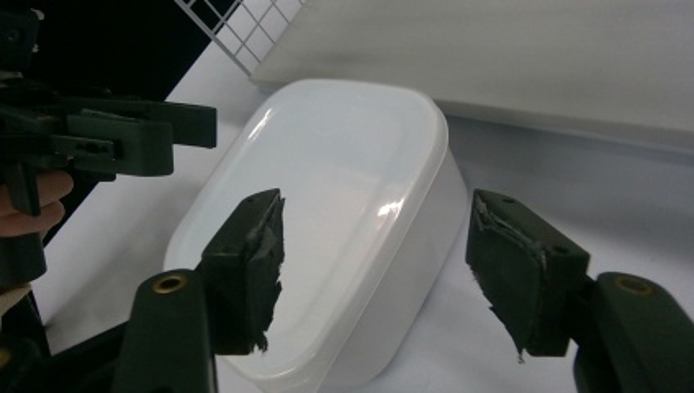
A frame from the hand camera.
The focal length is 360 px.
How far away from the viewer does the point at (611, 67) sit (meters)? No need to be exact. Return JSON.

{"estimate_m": 0.16}

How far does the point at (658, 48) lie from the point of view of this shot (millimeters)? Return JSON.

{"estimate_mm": 150}

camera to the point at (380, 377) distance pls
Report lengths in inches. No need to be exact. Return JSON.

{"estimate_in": 6}

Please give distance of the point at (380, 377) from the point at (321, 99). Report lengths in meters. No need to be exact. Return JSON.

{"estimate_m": 0.13}

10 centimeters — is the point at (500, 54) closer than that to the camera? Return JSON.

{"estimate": false}

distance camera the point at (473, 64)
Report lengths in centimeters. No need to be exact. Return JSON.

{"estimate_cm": 20}

